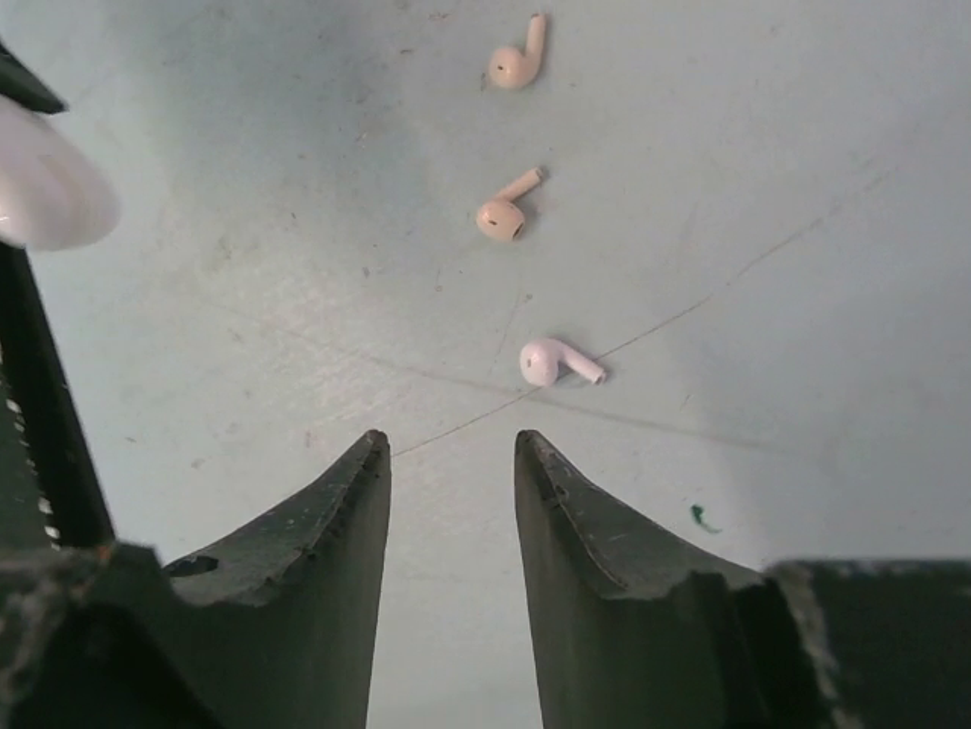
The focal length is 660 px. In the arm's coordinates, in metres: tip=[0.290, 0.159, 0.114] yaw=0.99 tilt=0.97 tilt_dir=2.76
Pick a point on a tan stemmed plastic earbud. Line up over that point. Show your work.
Tan stemmed plastic earbud: pixel (515, 67)
Where the gripper would land: (530, 426)
Error right in the image ≈ 0.000 m
Error up in the image ≈ 0.135 m
Image right, in the arm's axes = (cos(yaw), sin(yaw)) = (cos(0.99), sin(0.99)) = (0.549, 0.836)
Image up, in the arm's axes = (-sin(yaw), cos(yaw)) = (-0.836, 0.549)
Move = error right × image right + error up × image up = 0.000 × (0.549, 0.836) + 0.135 × (-0.836, 0.549) = (-0.113, 0.074) m
Target = tip + move = (0.290, 0.159) + (-0.113, 0.074) = (0.177, 0.233) m
Distance to move = √((-0.113)² + 0.074²) = 0.135 m
Lined up to begin with (within 0.02 m)? 0.135 ≥ 0.02, so no
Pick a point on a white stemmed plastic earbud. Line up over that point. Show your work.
White stemmed plastic earbud: pixel (542, 357)
Where the gripper would land: (530, 426)
Error right in the image ≈ 0.007 m
Error up in the image ≈ 0.026 m
Image right, in the arm's axes = (cos(yaw), sin(yaw)) = (cos(0.99), sin(0.99)) = (0.549, 0.836)
Image up, in the arm's axes = (-sin(yaw), cos(yaw)) = (-0.836, 0.549)
Move = error right × image right + error up × image up = 0.007 × (0.549, 0.836) + 0.026 × (-0.836, 0.549) = (-0.018, 0.020) m
Target = tip + move = (0.290, 0.159) + (-0.018, 0.020) = (0.272, 0.179) m
Distance to move = √((-0.018)² + 0.020²) = 0.027 m
Lined up to begin with (within 0.02 m)? 0.027 ≥ 0.02, so no
